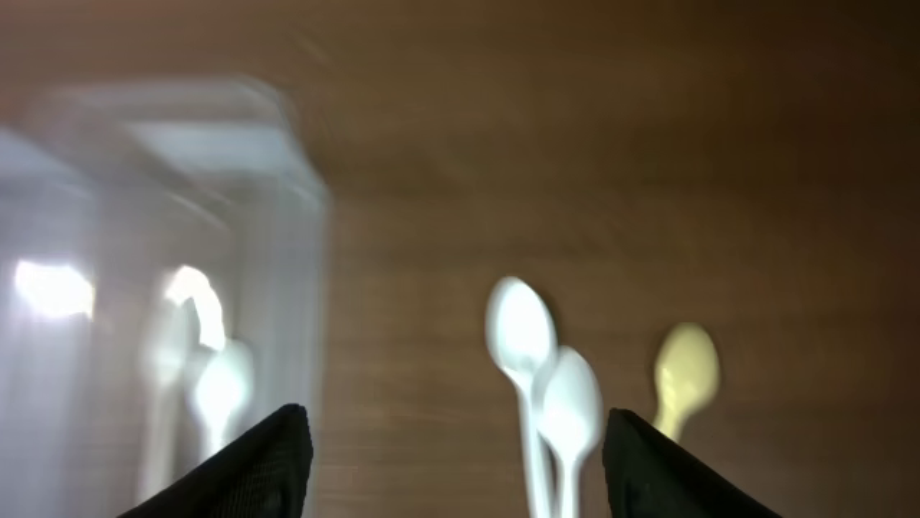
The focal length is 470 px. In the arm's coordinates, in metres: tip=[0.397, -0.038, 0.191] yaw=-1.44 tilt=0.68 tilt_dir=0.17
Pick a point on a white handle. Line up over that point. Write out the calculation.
White handle: at (535, 452)
Going straight down, the gripper lands at: (466, 394)
Gap right in the image: about 0.042 m
Gap up in the image: about -0.034 m
Image right, in the arm's axes = (cos(yaw), sin(yaw)) = (cos(-1.44), sin(-1.44)) = (0.130, -0.991)
Image up, in the arm's axes = (-sin(yaw), cos(yaw)) = (0.991, 0.130)
Move = gap right * image right + gap up * image up = 0.042 * (0.130, -0.991) + (-0.034) * (0.991, 0.130) = (-0.028, -0.046) m
New position = tip + move = (0.397, -0.038) + (-0.028, -0.046) = (0.369, -0.084) m
Distance to move = sqrt((-0.028)^2 + (-0.046)^2) = 0.054 m
Lined up already (within 0.02 m)? 0.054 >= 0.02, so no
